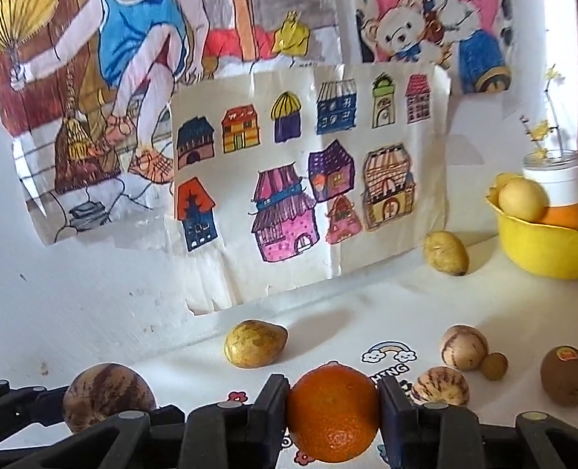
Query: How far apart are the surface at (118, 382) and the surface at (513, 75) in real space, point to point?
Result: About 64.4 centimeters.
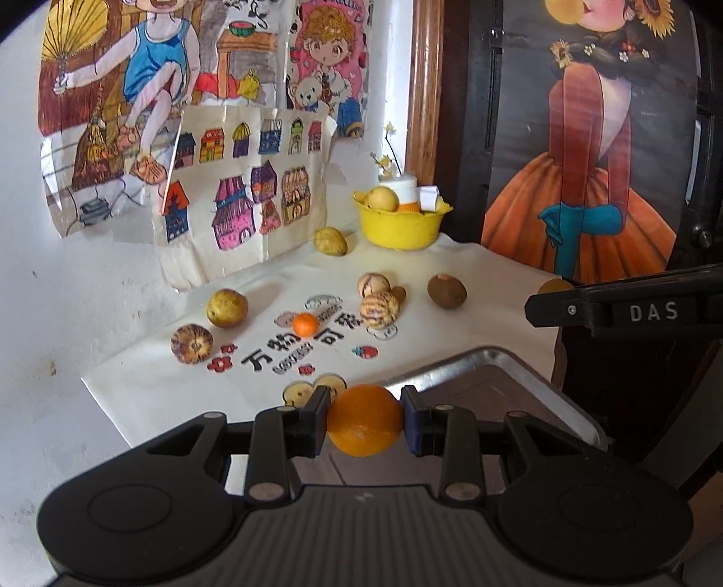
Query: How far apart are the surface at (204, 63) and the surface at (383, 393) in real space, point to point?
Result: About 47.7 centimeters.
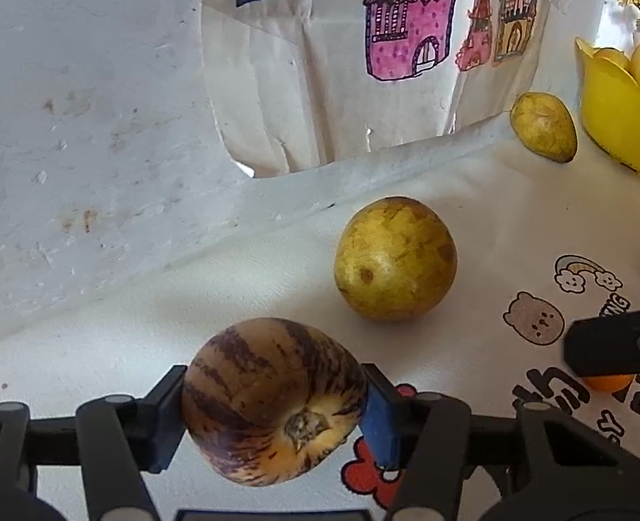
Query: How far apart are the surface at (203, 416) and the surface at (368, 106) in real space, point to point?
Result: About 19.2 centimeters.
